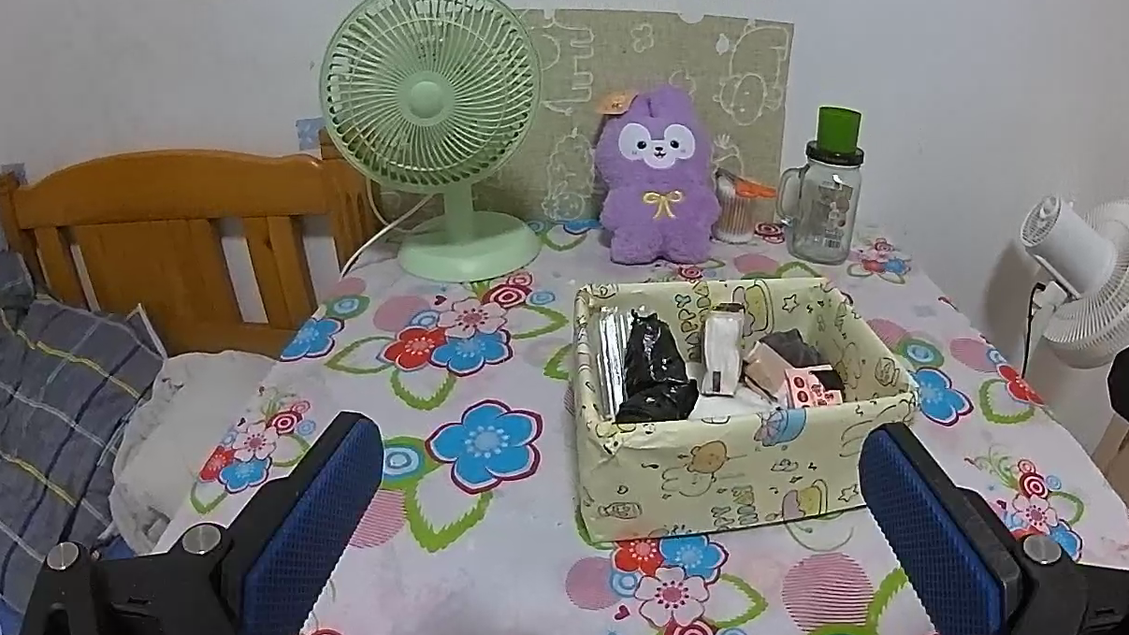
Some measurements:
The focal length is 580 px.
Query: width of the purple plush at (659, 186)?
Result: 132 millimeters
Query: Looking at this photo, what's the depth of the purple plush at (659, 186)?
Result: 651 millimeters
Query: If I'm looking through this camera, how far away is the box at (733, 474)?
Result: 294 millimeters
